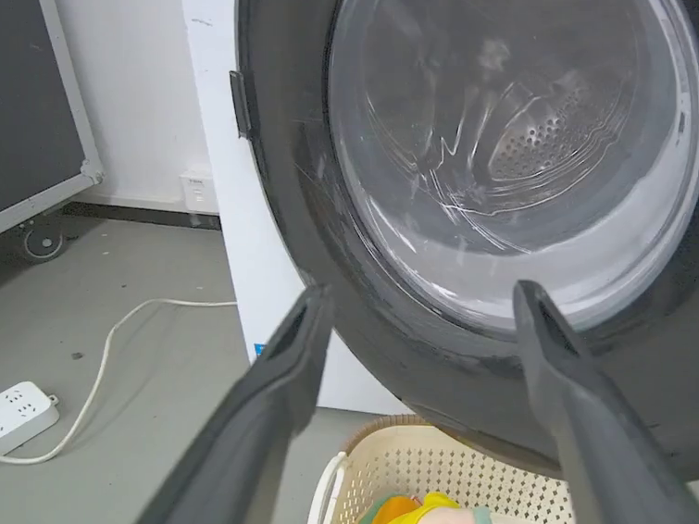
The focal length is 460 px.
Prompt: Does the camera see the spot at pixel (88, 77) from a shorter distance than the spot at pixel (402, 442)? Answer yes or no.
Response: no

Prompt: Estimate how far from the lens the spot at pixel (50, 400) is. [centimeters]
Response: 75.8 cm

Prompt: the depth at the spot at pixel (187, 258) (centimeters)?
Response: 115.8 cm

Prompt: What's the spatial distance between the spot at pixel (187, 258) and the spot at pixel (387, 467) (centimeters)?
Response: 80.0 cm

Prompt: Do you think the spot at pixel (255, 331) or the spot at pixel (343, 516) is closer to the camera?
Response: the spot at pixel (343, 516)

Prompt: Estimate how far from the lens the spot at pixel (387, 467) is. [centimeters]
Response: 52.7 cm

Prompt: How far do you reckon the spot at pixel (402, 442) is from the spot at pixel (343, 516) (centimeters)?
Response: 9.7 cm

